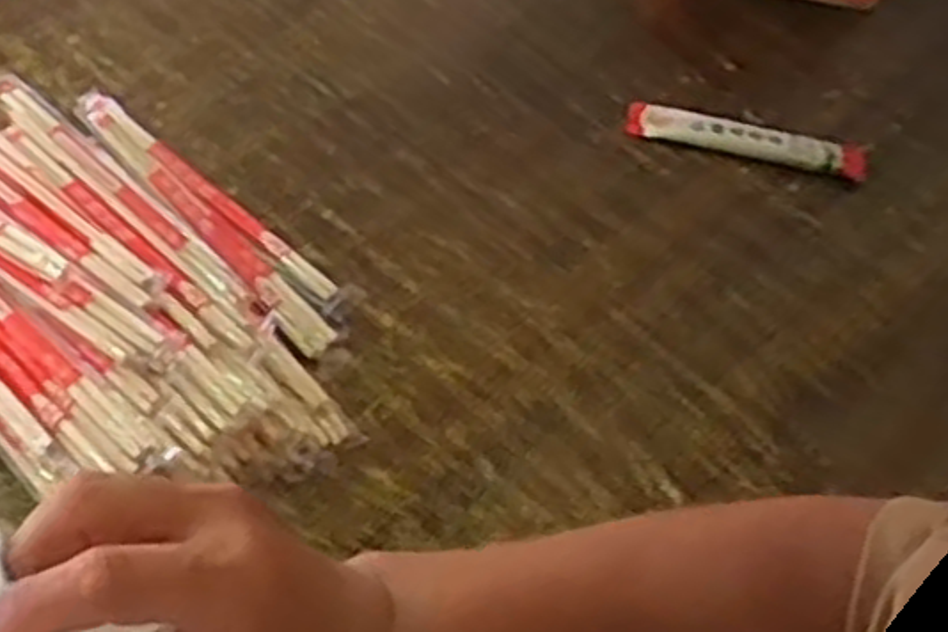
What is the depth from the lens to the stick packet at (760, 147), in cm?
72.6
